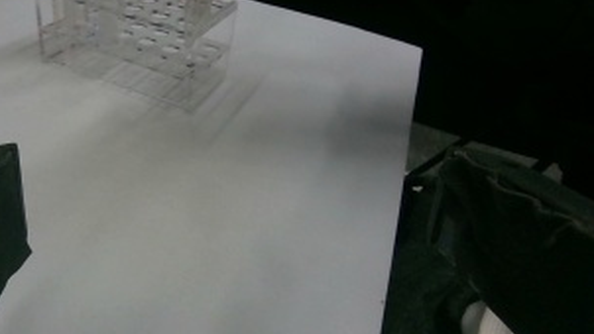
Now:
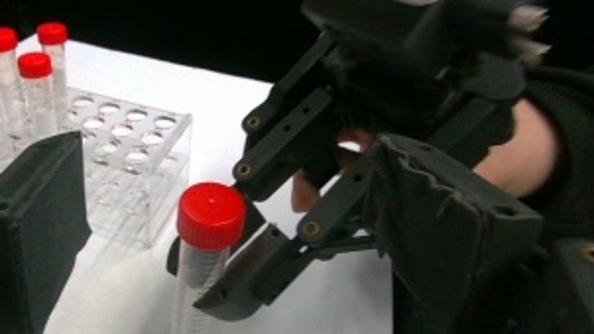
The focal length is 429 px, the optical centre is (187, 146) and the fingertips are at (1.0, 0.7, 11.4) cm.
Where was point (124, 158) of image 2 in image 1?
[176, 23]
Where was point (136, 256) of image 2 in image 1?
[176, 120]
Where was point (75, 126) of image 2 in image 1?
[133, 1]
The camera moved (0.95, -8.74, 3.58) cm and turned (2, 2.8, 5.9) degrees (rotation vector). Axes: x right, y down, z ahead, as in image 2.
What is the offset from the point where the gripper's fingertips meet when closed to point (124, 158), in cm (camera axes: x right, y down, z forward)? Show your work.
Match in image 1: (176, 23)
Lens distortion: small
Without the rotation = (176, 23) rotated by (-2, -2.8, -5.9) degrees = (143, 42)
Shift in y = 42 - 158 = -116 px
Pixels from centre = 42 - 146 = -104 px
Depth = (focal length * move down - pixels from centre * move ahead) / shift = (429 * (-8.74) - (-104) * 3.58) / (-116) = (-3749.46 - (-372.32)) / (-116) = -3377.14 / (-116) = 29.1 cm
Right of the camera = (x - centre x) * depth / focal length = (124 - 187) * 29.1 / 429 = -4.3 cm
Down from the camera = (y - centre y) * depth / focal length = (158 - 146) * 29.1 / 429 = 0.8 cm
Offset = (right, down, depth) - fingertips = (-4.3, 0.8, 29.1) - (1.0, 0.7, 11.4) = (-5.3, 0.1, 17.7) cm
Between the fingers? no
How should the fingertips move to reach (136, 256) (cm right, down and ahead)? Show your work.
Match in image 1: (176, 120)
Lens distortion: small
Without the rotation = (176, 120) rotated by (-2, -2.8, -5.9) degrees = (153, 137)
Shift in y = 137 - 256 = -119 px
Pixels from centre = 137 - 146 = -9 px
Depth = (focal length * move down - pixels from centre * move ahead) / shift = (429 * (-8.74) - (-9) * 3.58) / (-119) = (-3749.46 - (-32.22)) / (-119) = -3717.24 / (-119) = 31.2 cm
Right of the camera = (x - centre x) * depth / focal length = (136 - 187) * 31.2 / 429 = -3.7 cm
Down from the camera = (y - centre y) * depth / focal length = (256 - 146) * 31.2 / 429 = 8.0 cm
Offset = (right, down, depth) - fingertips = (-3.7, 8.0, 31.2) - (1.0, 0.7, 11.4) = (-4.7, 7.3, 19.8) cm
Between the fingers? no
